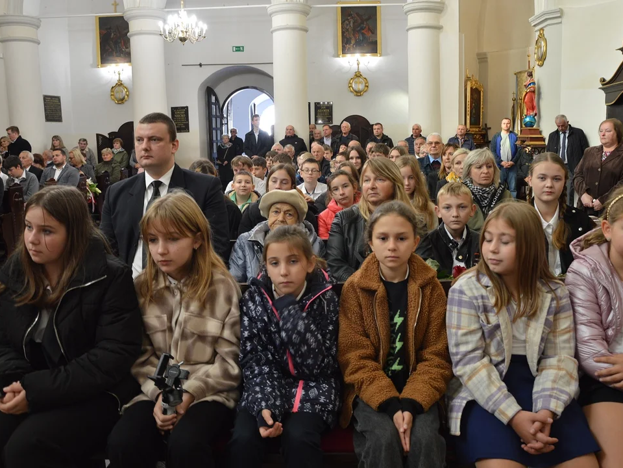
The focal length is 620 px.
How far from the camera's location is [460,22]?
16.7 m

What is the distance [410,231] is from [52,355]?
5.04 ft

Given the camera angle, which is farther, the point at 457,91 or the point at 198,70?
the point at 198,70

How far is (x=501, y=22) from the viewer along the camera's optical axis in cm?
1668

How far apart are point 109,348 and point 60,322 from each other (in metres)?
0.22

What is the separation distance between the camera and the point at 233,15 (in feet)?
55.3

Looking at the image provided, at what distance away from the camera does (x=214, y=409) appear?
2.42 meters

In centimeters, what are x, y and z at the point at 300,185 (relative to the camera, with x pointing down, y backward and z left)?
(-51, -655, 11)

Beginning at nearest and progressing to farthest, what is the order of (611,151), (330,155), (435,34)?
(611,151), (330,155), (435,34)

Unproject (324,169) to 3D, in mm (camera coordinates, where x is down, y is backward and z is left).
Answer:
(-1036, -9896, -214)

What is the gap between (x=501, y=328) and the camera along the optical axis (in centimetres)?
241

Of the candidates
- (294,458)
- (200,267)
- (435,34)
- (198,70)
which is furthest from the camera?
(198,70)

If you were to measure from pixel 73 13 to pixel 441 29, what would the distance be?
10.5 meters

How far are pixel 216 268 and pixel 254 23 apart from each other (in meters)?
15.5

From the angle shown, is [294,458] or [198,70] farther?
[198,70]

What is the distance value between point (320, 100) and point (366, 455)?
50.0ft

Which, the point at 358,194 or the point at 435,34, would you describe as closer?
the point at 358,194

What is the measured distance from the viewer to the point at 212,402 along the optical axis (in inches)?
96.5

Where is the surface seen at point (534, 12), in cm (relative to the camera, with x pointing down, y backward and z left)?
(-574, -1586, -577)

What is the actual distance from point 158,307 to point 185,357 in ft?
0.81

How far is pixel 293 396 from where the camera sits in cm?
244

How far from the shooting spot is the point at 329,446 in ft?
7.75

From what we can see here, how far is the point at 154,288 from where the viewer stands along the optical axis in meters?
2.62
